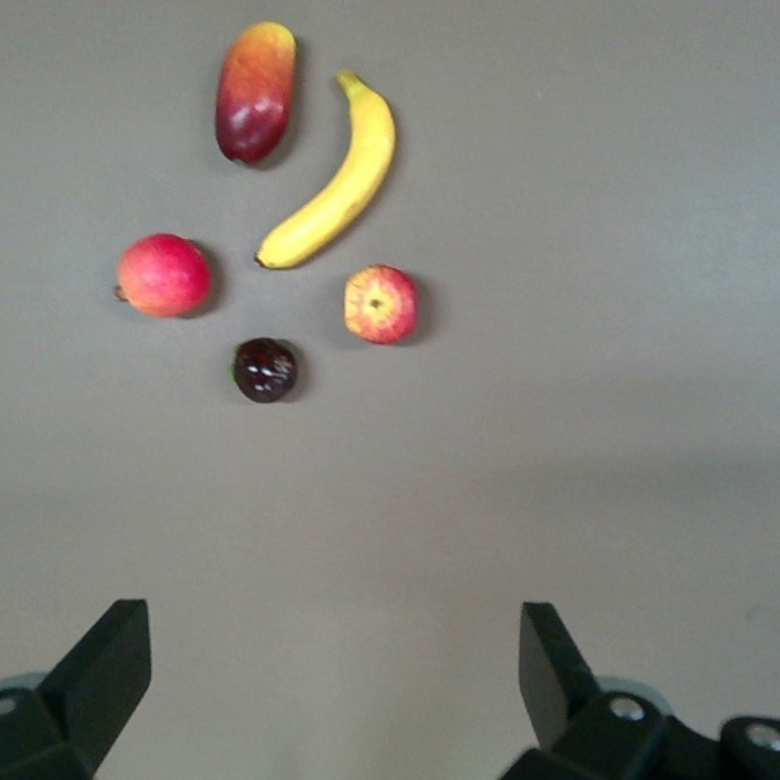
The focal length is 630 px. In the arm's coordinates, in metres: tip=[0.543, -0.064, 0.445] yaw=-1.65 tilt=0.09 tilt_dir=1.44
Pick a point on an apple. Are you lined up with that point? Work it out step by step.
Apple: at (381, 291)
Spot straight below the gripper: (406, 422)
Error right in the picture ≈ -0.016 m
Error up in the picture ≈ 0.120 m
Picture right, in the arm's axes = (cos(yaw), sin(yaw)) = (cos(-1.65), sin(-1.65)) = (-0.079, -0.997)
Picture up, in the arm's axes = (-sin(yaw), cos(yaw)) = (0.997, -0.079)
Move = error right × picture right + error up × picture up = -0.016 × (-0.079, -0.997) + 0.120 × (0.997, -0.079) = (0.121, 0.006) m
Target = tip + move = (0.543, -0.064) + (0.121, 0.006) = (0.664, -0.058) m
Distance to move = √(0.121² + 0.006²) = 0.121 m
Lined up (within 0.02 m)? 0.121 ≥ 0.02, so no
